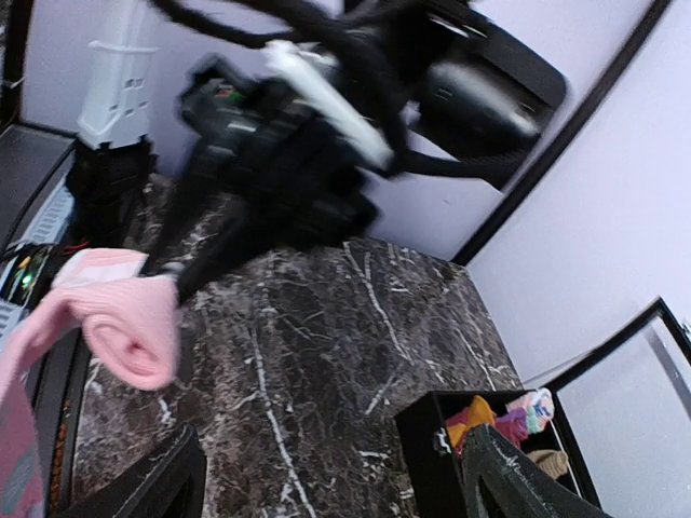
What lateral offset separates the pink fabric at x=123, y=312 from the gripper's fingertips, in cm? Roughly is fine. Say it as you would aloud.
Seven centimetres to the left
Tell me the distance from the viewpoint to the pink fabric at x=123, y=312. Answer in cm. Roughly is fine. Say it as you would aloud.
Ten centimetres
